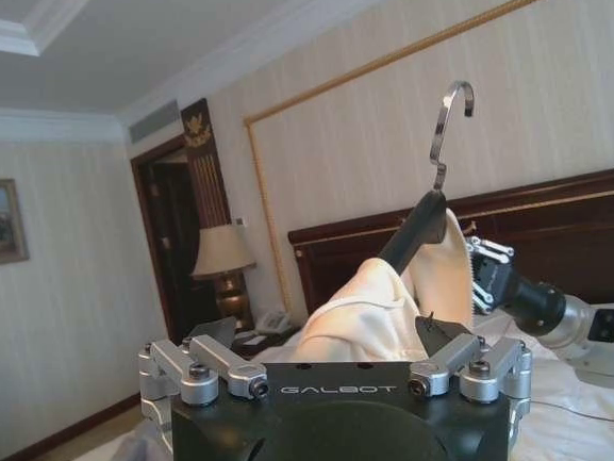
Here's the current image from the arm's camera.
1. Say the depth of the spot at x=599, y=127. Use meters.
1.71
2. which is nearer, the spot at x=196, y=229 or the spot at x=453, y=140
spot at x=453, y=140
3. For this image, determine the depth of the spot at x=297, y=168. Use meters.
2.64
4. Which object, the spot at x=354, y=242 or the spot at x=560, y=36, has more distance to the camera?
spot at x=354, y=242
